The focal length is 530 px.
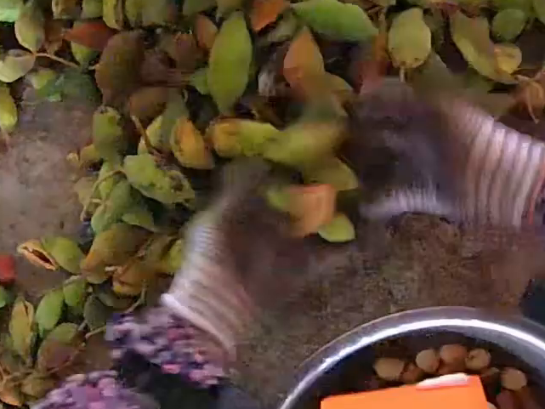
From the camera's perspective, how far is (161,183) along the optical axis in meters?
0.429

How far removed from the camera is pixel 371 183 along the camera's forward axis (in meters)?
0.386

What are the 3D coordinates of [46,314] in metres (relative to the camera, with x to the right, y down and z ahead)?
(-0.239, 0.103, 0.502)

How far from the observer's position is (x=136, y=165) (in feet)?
1.429

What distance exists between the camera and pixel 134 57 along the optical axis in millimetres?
450

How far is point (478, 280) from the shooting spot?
46.0cm

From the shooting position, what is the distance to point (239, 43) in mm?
392

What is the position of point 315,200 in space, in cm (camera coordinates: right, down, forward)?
(3.0, -0.3, 36.6)

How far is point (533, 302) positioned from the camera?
1.510 feet

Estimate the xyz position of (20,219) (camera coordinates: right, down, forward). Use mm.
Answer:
(-272, 6, 517)

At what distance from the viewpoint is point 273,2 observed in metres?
0.392

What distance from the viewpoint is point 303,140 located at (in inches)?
14.73
